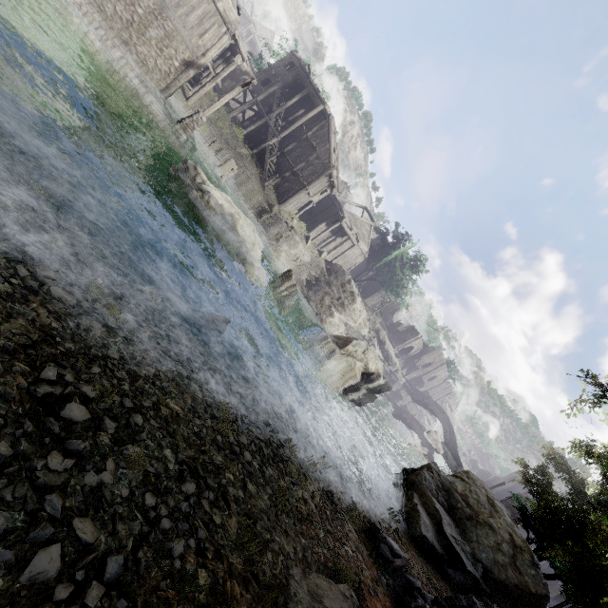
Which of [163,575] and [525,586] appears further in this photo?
[525,586]

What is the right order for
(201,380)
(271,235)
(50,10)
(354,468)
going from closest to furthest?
(201,380)
(354,468)
(50,10)
(271,235)

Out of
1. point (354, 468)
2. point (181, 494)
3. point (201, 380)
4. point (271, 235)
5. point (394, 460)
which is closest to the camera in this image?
point (181, 494)

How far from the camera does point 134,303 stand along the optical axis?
5.93 metres

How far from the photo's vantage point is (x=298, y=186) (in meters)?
31.7

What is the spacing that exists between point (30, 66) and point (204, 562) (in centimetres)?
1339

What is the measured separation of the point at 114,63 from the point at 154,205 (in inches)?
360

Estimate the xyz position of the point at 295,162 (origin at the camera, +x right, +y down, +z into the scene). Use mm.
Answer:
(-848, -14814, 31922)

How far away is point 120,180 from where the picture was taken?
9789 mm

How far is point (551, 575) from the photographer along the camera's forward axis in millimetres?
20172

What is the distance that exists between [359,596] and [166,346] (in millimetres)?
5523

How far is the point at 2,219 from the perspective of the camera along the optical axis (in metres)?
4.47

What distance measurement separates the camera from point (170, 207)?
12219mm

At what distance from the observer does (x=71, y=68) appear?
11.4 metres

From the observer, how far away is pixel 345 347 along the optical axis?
18438 millimetres

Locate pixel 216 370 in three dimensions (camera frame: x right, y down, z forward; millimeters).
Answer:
(-2027, 1545, 7012)

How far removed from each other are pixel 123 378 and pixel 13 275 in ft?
6.22

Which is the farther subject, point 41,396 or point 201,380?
point 201,380

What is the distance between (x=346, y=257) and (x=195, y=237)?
34478mm

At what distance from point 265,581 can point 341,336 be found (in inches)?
640

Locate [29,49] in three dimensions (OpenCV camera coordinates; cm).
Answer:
(-854, -792, 948)

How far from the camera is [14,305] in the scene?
3.58m

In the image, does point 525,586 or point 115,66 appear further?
point 115,66
